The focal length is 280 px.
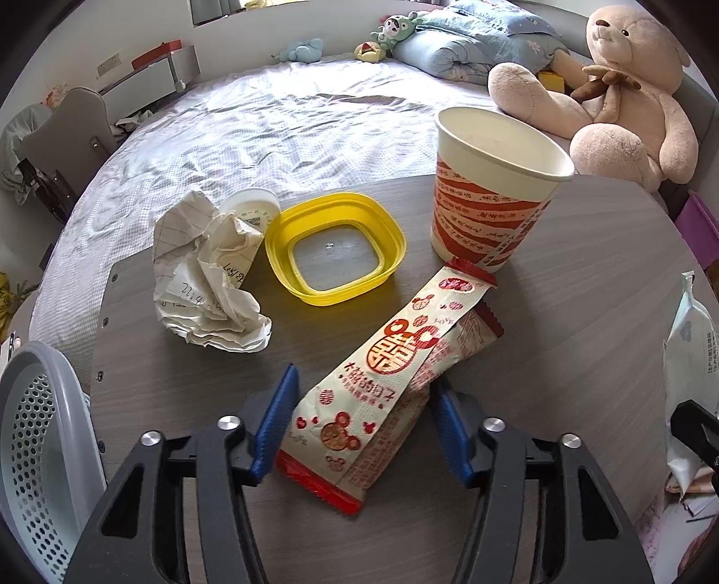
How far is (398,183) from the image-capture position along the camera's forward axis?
196 millimetres

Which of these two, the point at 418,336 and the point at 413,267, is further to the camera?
the point at 413,267

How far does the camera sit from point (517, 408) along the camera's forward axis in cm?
11.4

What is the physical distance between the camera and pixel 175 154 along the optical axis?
0.45 meters

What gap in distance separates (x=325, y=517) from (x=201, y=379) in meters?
0.09

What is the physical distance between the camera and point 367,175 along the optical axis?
1.157ft

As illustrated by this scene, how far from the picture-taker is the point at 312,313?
5.57 inches

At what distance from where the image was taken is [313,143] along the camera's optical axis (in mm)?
416

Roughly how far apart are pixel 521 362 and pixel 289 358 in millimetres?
119

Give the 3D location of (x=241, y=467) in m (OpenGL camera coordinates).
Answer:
(-0.032, -0.044, -0.061)

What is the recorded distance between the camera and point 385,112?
1.647ft

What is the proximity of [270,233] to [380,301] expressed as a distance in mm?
73

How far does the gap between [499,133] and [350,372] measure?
0.468 feet

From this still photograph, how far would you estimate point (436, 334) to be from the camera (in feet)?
0.33

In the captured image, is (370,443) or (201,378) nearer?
(370,443)

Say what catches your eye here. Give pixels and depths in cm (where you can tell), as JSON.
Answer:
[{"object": "small white tub", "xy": [253, 208], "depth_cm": 13.8}, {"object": "snack wrapper", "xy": [386, 377], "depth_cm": 9.6}, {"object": "grey basket", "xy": [45, 449]}, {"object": "table", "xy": [584, 314], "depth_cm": 13.9}, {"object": "paper cup", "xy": [489, 197], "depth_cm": 10.1}, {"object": "yellow lid", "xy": [335, 251], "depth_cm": 16.0}]

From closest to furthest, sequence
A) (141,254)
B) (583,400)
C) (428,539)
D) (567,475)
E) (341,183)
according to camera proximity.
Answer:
(567,475)
(428,539)
(583,400)
(141,254)
(341,183)

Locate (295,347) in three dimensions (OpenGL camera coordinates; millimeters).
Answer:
(-32, -20, -132)
